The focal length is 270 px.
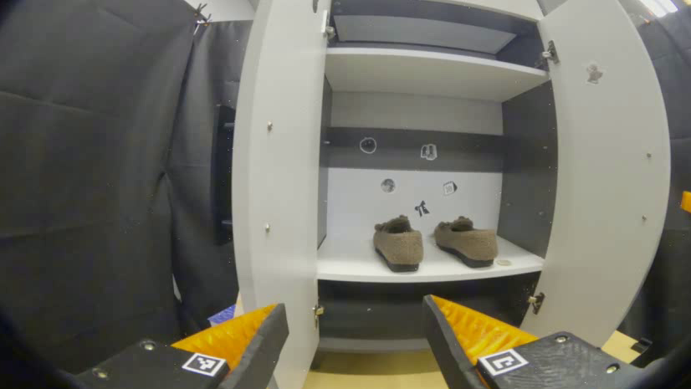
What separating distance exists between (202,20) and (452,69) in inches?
50.97

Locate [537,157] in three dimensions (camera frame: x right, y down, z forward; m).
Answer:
(0.497, -0.096, 0.557)

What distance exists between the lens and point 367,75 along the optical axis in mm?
577

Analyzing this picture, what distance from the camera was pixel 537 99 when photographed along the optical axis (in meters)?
0.516

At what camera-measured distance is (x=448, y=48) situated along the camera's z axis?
2.063 feet

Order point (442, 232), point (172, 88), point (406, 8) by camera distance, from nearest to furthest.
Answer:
point (406, 8), point (442, 232), point (172, 88)

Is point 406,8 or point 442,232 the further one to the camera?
point 442,232

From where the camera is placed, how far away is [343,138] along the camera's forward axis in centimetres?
72.8

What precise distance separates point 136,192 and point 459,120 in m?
1.162

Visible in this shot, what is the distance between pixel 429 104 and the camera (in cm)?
69.2

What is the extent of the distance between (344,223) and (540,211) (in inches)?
21.33

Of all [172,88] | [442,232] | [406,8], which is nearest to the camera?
[406,8]

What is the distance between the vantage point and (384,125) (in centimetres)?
71.2

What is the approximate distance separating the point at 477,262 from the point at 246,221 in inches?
18.99

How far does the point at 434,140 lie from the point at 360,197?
0.901 feet

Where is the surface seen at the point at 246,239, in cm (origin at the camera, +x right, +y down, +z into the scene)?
(-9.0, 4.8, 22.9)

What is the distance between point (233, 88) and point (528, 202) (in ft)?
3.904

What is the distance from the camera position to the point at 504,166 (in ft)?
2.250

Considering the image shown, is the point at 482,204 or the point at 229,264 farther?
the point at 229,264

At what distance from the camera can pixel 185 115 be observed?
970 mm

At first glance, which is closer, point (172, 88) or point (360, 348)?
point (360, 348)

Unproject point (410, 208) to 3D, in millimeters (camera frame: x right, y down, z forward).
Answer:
(179, 47, 725)

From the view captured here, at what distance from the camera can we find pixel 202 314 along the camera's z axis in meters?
1.090
